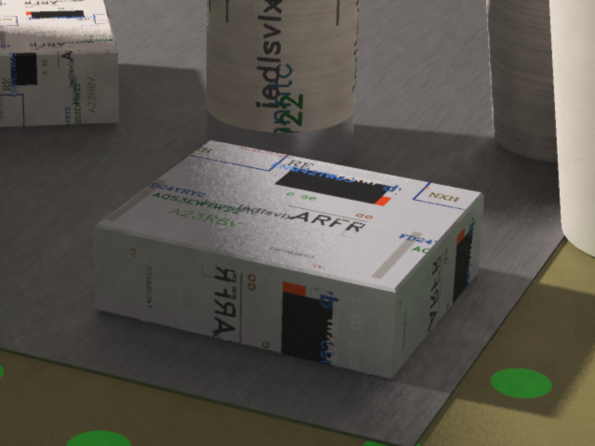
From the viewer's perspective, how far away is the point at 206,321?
0.515 metres

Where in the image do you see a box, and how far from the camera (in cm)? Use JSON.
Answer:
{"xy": [291, 255], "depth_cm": 50.3}

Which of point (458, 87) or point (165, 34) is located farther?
point (165, 34)

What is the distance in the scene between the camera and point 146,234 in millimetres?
513

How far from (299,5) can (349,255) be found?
131 mm

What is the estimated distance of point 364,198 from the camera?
541 mm

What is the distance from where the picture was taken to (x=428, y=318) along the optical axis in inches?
20.39

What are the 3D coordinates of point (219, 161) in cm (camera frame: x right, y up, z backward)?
(-2.4, 1.9, -56.4)

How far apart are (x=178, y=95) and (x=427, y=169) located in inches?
4.50

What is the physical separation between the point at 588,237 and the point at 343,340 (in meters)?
0.112

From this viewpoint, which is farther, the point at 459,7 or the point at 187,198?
the point at 459,7

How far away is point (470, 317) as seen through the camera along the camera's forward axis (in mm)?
533

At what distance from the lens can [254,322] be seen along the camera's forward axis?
50.8 cm

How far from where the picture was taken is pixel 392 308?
488 millimetres

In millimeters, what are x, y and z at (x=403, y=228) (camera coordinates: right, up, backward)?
(31, -1, -522)

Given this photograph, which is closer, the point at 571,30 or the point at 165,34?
the point at 571,30

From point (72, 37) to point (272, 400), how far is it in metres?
0.229

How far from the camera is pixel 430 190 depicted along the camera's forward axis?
1.798 feet
